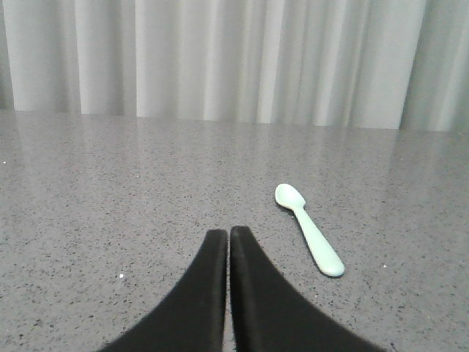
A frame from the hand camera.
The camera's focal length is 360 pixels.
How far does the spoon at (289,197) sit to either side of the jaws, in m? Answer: right by 0.077
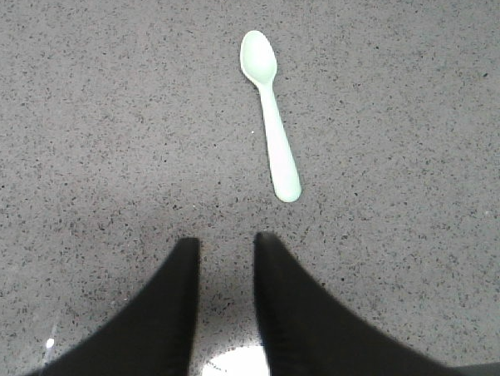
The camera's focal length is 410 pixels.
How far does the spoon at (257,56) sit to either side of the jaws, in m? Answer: right by 0.033
